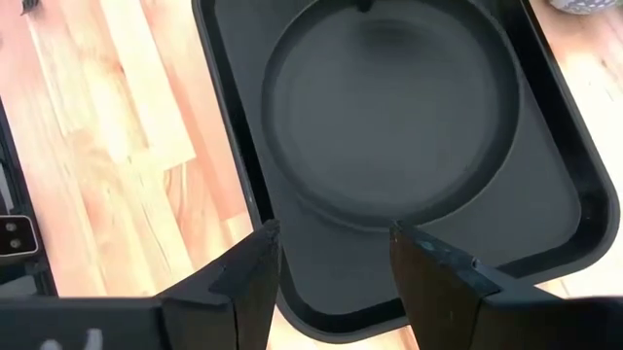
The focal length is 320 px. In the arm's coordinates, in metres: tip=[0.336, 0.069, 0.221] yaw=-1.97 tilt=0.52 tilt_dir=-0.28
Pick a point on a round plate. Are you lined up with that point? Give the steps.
Round plate: at (390, 107)
Going straight down, the gripper lands at: (333, 229)
Error right in the image: about 0.064 m
Error up in the image: about 0.132 m
Image right, in the arm's axes = (cos(yaw), sin(yaw)) = (cos(-1.97), sin(-1.97)) = (-0.389, -0.921)
Image up, in the arm's axes = (-sin(yaw), cos(yaw)) = (0.921, -0.389)
Move = error right * image right + error up * image up = 0.064 * (-0.389, -0.921) + 0.132 * (0.921, -0.389) = (0.097, -0.110) m
Goal = tip + move = (0.336, 0.069) + (0.097, -0.110) = (0.433, -0.041) m
Distance to move = sqrt(0.097^2 + (-0.110)^2) = 0.147 m
Lined up (within 0.02 m)? 0.147 >= 0.02, so no
